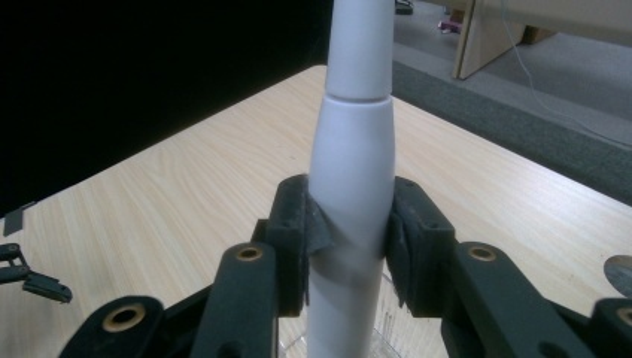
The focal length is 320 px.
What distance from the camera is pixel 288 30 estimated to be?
72.3 cm

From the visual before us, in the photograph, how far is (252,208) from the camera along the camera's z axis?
0.39 metres

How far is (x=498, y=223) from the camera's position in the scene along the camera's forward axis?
34.2 centimetres

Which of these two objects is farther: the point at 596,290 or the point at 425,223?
the point at 596,290

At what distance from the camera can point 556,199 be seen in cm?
35.5

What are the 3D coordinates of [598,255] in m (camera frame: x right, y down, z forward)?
(0.271, 0.072, 0.306)

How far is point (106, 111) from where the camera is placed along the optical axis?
22.80 inches

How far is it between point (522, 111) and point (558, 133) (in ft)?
0.54

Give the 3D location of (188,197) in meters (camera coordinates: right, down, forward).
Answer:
(-0.164, 0.023, 0.419)

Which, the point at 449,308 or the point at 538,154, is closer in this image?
the point at 449,308

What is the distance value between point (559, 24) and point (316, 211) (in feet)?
5.02

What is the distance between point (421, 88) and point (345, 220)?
1760 mm

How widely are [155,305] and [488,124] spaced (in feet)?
5.43

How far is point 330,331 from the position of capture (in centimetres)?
11.2

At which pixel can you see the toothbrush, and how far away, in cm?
[352, 149], 8.1 cm

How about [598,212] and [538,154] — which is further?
[538,154]

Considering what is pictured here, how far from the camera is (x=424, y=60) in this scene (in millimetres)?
1769

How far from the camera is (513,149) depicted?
1402 mm
